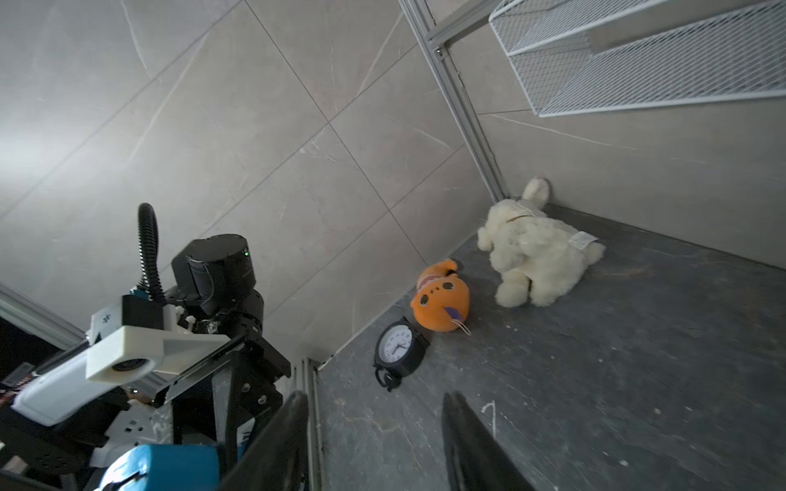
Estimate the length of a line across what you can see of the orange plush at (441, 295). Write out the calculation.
Actual size ≈ 10.4 cm
Edge pixels: (415, 295), (469, 296)
Apparent size = √((469 - 415)² + (296 - 295)²) = 54 px
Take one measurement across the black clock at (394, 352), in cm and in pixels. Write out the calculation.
Actual size ≈ 10.4 cm
Edge pixels: (379, 337), (413, 371)
Apparent size = √((413 - 379)² + (371 - 337)²) = 48 px
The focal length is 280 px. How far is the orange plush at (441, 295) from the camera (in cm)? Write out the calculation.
Depth = focal length · actual size / apparent size = 280 · 10.4 / 54 = 53.9 cm
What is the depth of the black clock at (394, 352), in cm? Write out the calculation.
Depth = focal length · actual size / apparent size = 280 · 10.4 / 48 = 60.7 cm
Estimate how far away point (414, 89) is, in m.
0.66
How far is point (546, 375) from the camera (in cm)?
40.4
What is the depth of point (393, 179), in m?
0.71
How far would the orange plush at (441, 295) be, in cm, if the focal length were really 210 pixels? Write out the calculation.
Depth = focal length · actual size / apparent size = 210 · 10.4 / 54 = 40.4 cm
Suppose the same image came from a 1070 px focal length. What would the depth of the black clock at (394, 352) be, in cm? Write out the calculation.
Depth = focal length · actual size / apparent size = 1070 · 10.4 / 48 = 231.8 cm
